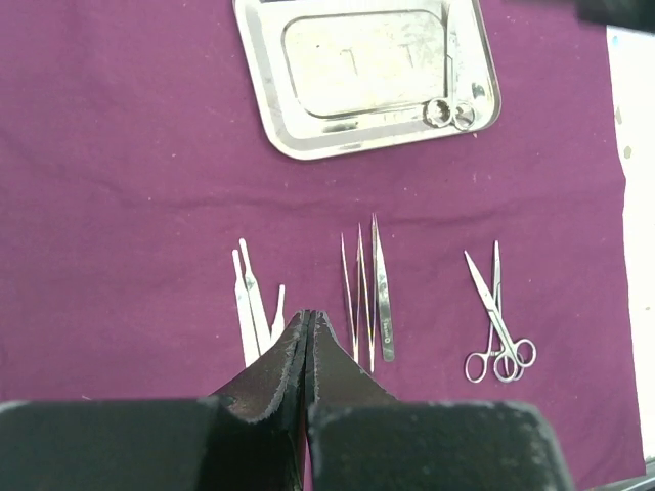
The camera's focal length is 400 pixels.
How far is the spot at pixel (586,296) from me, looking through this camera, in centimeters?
Depth: 44.0 cm.
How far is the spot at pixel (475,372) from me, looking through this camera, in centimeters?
Depth: 38.9 cm.
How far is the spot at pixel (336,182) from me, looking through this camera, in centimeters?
Depth: 35.3 cm.
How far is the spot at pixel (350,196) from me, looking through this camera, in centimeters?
Depth: 35.6 cm.
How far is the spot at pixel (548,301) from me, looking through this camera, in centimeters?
Depth: 42.2 cm.
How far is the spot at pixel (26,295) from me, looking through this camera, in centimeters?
Depth: 27.5 cm.
